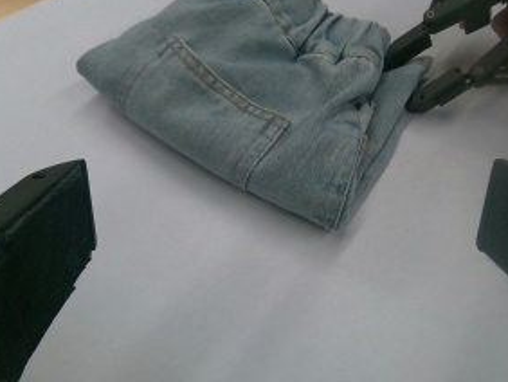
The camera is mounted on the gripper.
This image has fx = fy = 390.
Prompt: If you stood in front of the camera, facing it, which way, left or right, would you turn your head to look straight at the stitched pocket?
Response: Right

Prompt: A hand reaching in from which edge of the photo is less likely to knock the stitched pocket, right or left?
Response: Right

